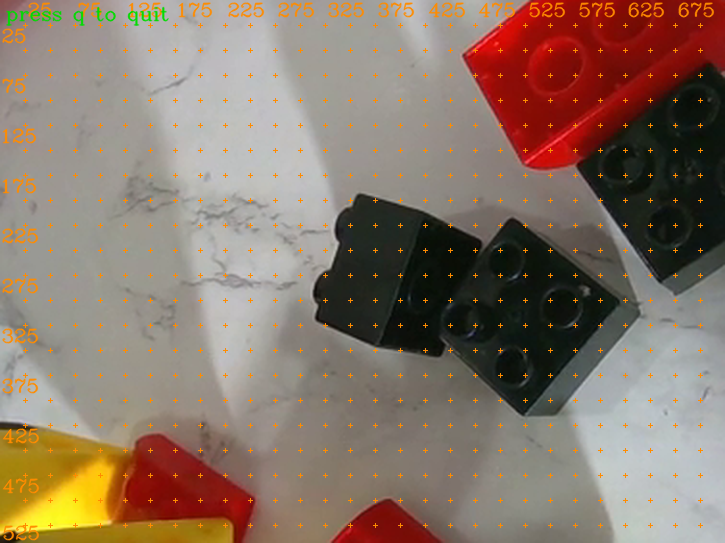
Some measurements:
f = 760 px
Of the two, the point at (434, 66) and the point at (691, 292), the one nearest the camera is the point at (691, 292).
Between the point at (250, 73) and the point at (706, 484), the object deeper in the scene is the point at (250, 73).
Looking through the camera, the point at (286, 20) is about 24 cm away.
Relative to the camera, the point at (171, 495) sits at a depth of 21 cm.
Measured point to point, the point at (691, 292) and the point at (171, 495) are 15 cm apart.
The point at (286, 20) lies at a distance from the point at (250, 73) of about 2 cm.
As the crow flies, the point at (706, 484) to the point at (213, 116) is 18 cm.
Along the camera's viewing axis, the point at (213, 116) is 25 cm out.
